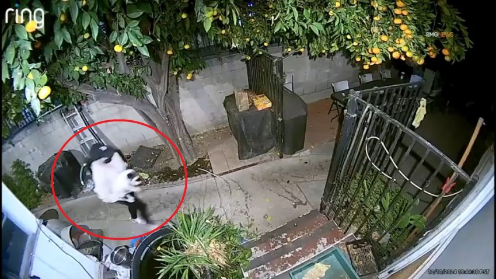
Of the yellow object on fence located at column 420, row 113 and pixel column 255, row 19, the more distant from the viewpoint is pixel column 255, row 19.
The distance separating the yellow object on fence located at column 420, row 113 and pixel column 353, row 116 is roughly 2.4 ft.
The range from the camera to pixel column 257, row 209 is 17.8 ft.
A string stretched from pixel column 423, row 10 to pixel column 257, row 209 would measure 11.3 ft.
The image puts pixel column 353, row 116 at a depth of 12.3 ft.
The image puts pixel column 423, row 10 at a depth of 11.6 ft.
